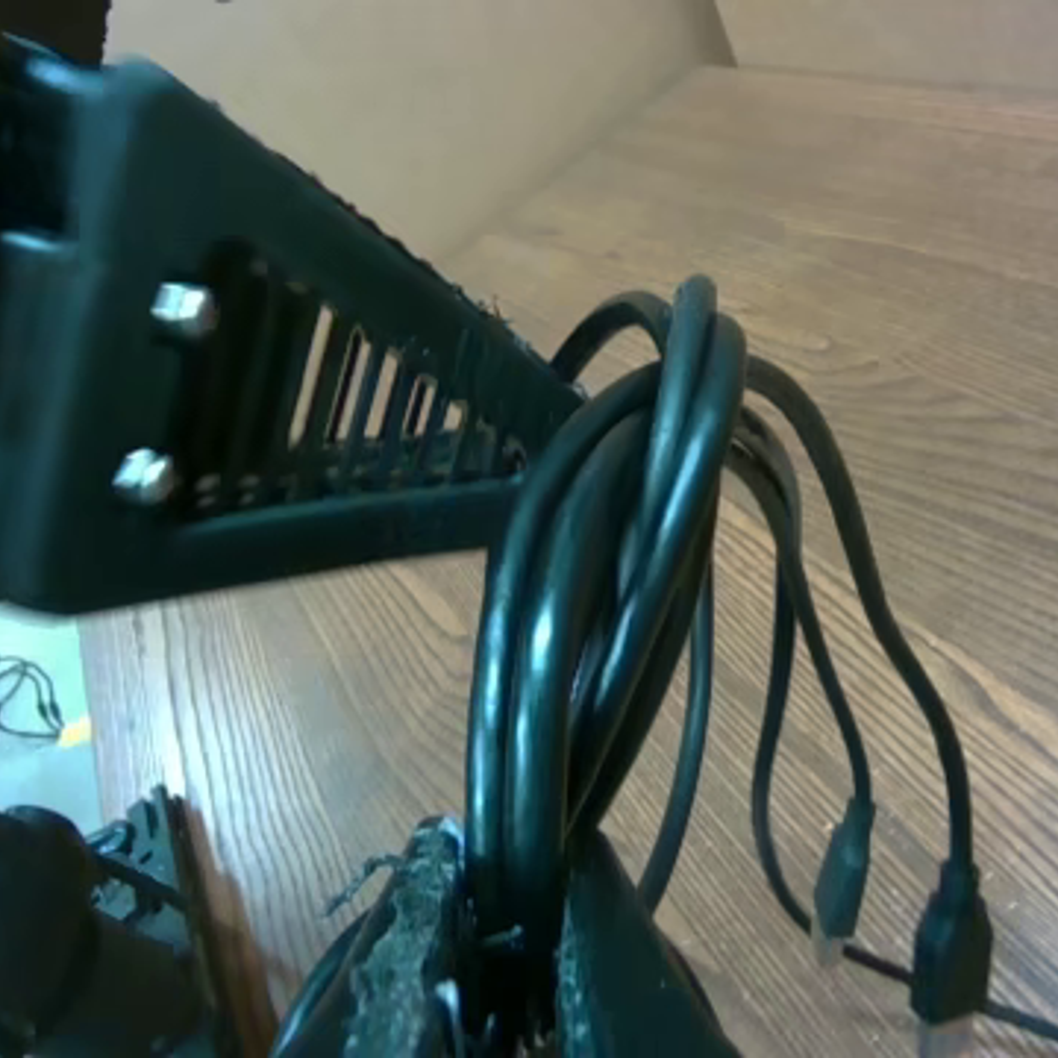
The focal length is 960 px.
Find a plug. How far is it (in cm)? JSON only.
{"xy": [956, 927], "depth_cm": 32.2}
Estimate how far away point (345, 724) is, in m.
0.567
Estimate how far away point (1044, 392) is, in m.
0.479
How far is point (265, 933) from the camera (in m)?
0.490
